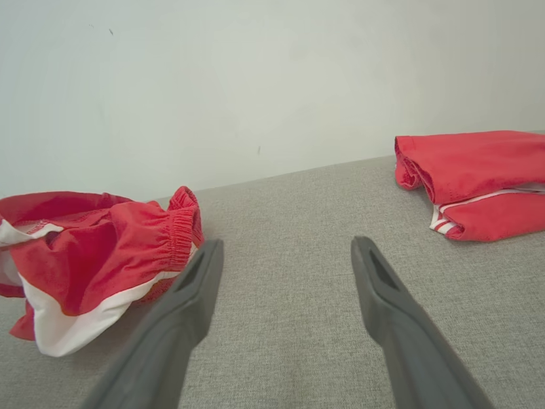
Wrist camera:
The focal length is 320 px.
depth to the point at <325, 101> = 573 mm
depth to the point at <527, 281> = 190 mm
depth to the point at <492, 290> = 191 mm
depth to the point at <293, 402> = 165 mm
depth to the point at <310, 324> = 204 mm
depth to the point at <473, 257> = 218 mm
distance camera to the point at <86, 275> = 218 mm
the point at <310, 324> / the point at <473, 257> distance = 129 mm
